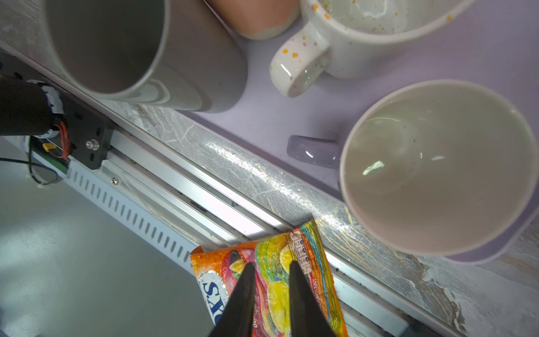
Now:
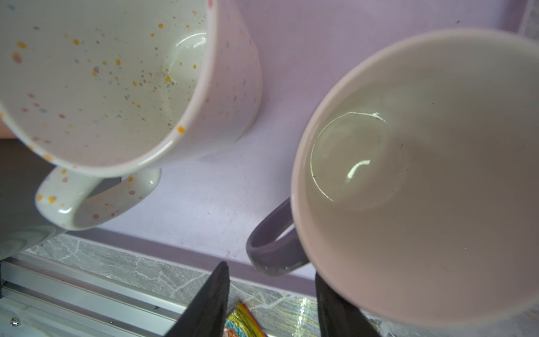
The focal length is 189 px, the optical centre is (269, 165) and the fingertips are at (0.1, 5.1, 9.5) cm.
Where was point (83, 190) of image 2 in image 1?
[312, 57]
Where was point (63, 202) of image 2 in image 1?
[300, 60]
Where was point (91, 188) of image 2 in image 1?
[315, 57]
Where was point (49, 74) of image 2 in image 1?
out of view
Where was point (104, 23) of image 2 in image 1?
out of view
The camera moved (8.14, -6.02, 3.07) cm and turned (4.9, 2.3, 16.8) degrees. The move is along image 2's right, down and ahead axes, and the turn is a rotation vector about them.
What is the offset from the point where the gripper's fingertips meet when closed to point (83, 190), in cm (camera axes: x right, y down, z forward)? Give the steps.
In image 1: (312, 57)
Lens distortion: small
With the camera's turn undone = (312, 57) rotated by (-4.9, -2.3, -16.8) degrees = (273, 72)
Shift in x = 273 - 83 = 190 px
Pixels from centre = 273 - 269 = 4 px
Depth = (focal length * move right - pixels from centre * move ahead) / shift = (189 * 8.14 - 4 * 3.07) / 190 = (1538.46 - 12.28) / 190 = 1526.18 / 190 = 8.0 cm
Right of the camera = (x - centre x) * depth / focal length = (83 - 269) * 8.0 / 189 = -7.9 cm
Down from the camera = (y - centre y) * depth / focal length = (190 - 165) * 8.0 / 189 = 1.1 cm
Offset = (right, down, depth) - fingertips = (-7.9, 1.1, 8.0) - (0.1, 5.1, 9.5) = (-8.0, -4.0, -1.5) cm
Would closing now pinch that exact spot? no
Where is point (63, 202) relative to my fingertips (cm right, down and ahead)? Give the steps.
In image 1: (300, 60)
Lens distortion: small
With the camera's turn undone = (300, 60) rotated by (-4.9, -2.3, -16.8) degrees = (263, 77)
Shift in x = 263 - 63 = 200 px
Pixels from centre = 263 - 269 = -6 px
Depth = (focal length * move right - pixels from centre * move ahead) / shift = (189 * 8.14 - (-6) * 3.07) / 200 = (1538.46 - (-18.42)) / 200 = 1556.88 / 200 = 7.8 cm
Right of the camera = (x - centre x) * depth / focal length = (63 - 269) * 7.8 / 189 = -8.5 cm
Down from the camera = (y - centre y) * depth / focal length = (202 - 165) * 7.8 / 189 = 1.5 cm
Offset = (right, down, depth) - fingertips = (-8.5, 1.5, 7.8) - (0.1, 5.1, 9.5) = (-8.6, -3.6, -1.7) cm
Would closing now pinch that exact spot? no
